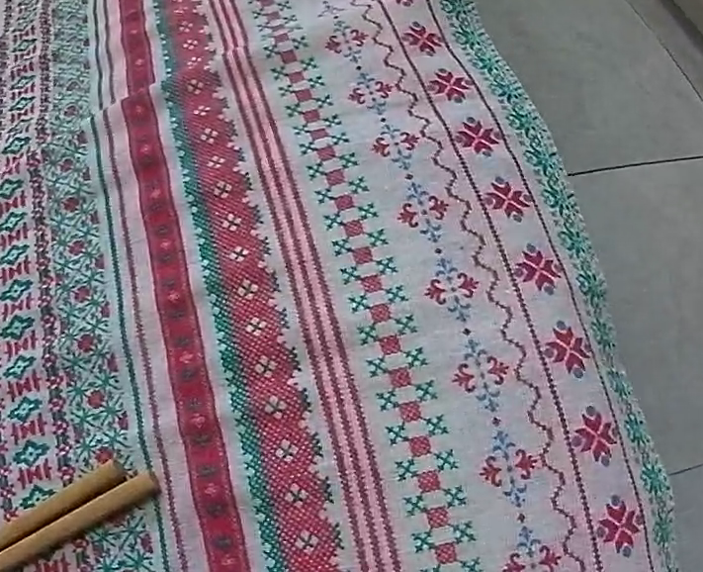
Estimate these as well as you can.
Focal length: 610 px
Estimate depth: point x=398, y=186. It's 22 centimetres away.
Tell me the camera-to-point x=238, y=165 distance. I'd estimate 23 centimetres.
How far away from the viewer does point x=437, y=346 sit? It's roughly 20 centimetres from the lens.
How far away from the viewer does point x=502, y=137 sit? About 23 centimetres from the camera.
